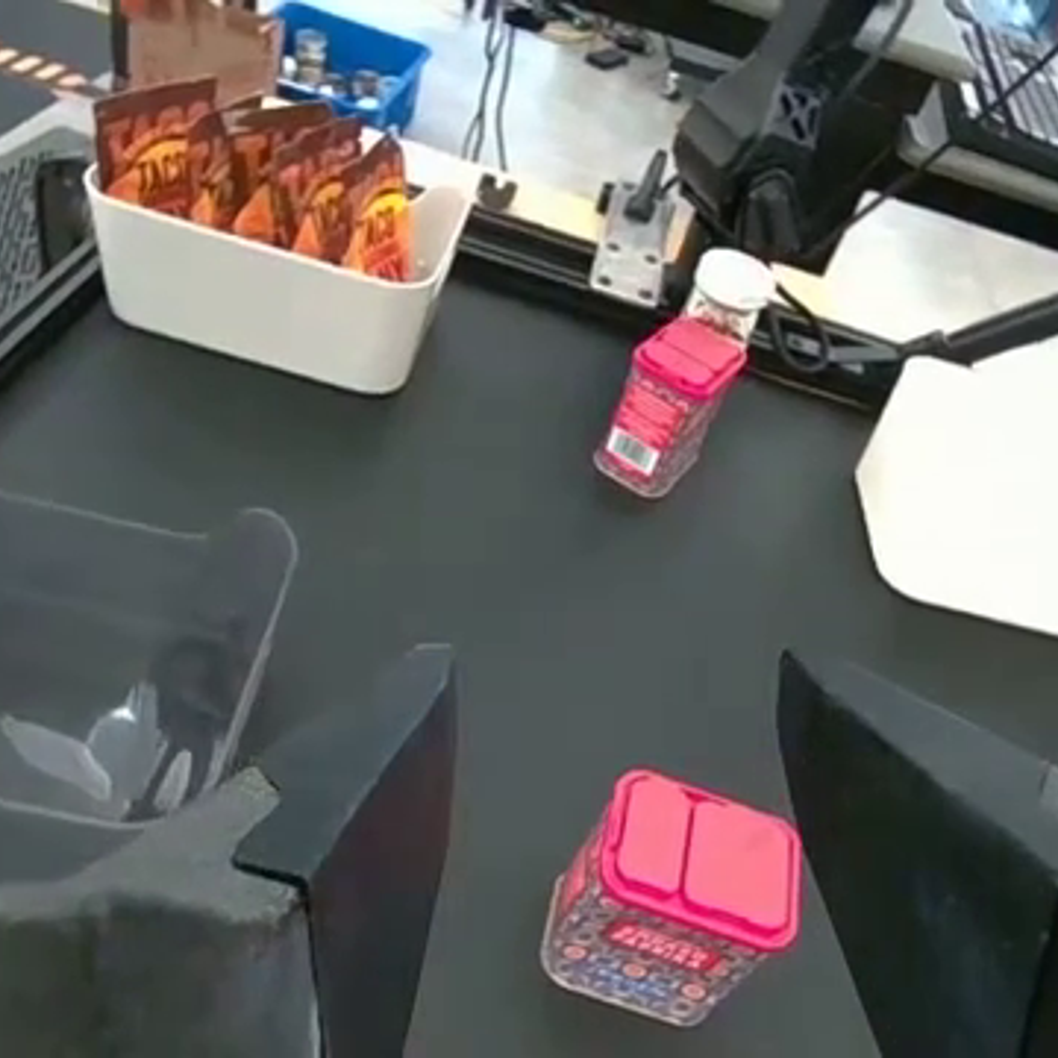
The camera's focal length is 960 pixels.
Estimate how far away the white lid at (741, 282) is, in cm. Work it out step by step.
True size ≈ 4.5 cm
Opposite edges: (701, 265), (771, 295)
Size in the image = sqrt((771 - 701)^2 + (295 - 265)^2) = 76 px
Distance from the camera = focal length * true size / size in the image = 960 * 4.5 / 76 = 56.8 cm
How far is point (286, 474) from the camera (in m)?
0.502
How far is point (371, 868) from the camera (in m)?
0.074
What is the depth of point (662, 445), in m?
0.532
